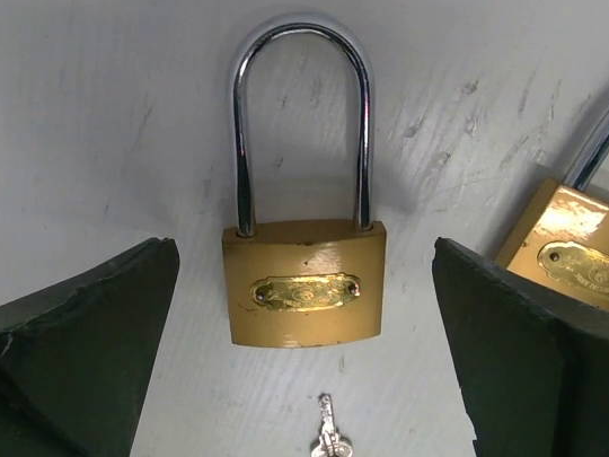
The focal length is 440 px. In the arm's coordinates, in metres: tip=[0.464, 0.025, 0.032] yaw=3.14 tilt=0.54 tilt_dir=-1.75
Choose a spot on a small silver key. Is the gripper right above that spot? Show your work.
Small silver key: at (327, 438)
Where the gripper would land: (301, 245)
Error right in the picture ≈ 0.013 m
Error up in the picture ≈ -0.110 m
Picture right, in the arm's axes = (cos(yaw), sin(yaw)) = (cos(3.14), sin(3.14)) = (-1.000, 0.002)
Picture up, in the arm's axes = (-sin(yaw), cos(yaw)) = (-0.002, -1.000)
Move = error right · picture right + error up · picture up = 0.013 · (-1.000, 0.002) + (-0.110) · (-0.002, -1.000) = (-0.013, 0.110) m
Goal = tip + move = (0.464, 0.025) + (-0.013, 0.110) = (0.451, 0.135) m
Length of the move = √((-0.013)² + 0.110²) = 0.111 m
Lined up (within 0.02 m)? 0.111 ≥ 0.02, so no
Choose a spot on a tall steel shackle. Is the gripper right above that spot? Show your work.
Tall steel shackle: at (364, 159)
Where the gripper would land: (301, 245)
Error right in the picture ≈ 0.022 m
Error up in the picture ≈ 0.026 m
Picture right, in the arm's axes = (cos(yaw), sin(yaw)) = (cos(3.14), sin(3.14)) = (-1.000, 0.002)
Picture up, in the arm's axes = (-sin(yaw), cos(yaw)) = (-0.002, -1.000)
Move = error right · picture right + error up · picture up = 0.022 · (-1.000, 0.002) + 0.026 · (-0.002, -1.000) = (-0.022, -0.026) m
Goal = tip + move = (0.464, 0.025) + (-0.022, -0.026) = (0.442, -0.001) m
Length of the move = √((-0.022)² + (-0.026)²) = 0.034 m
Lined up (within 0.02 m)? 0.034 ≥ 0.02, so no
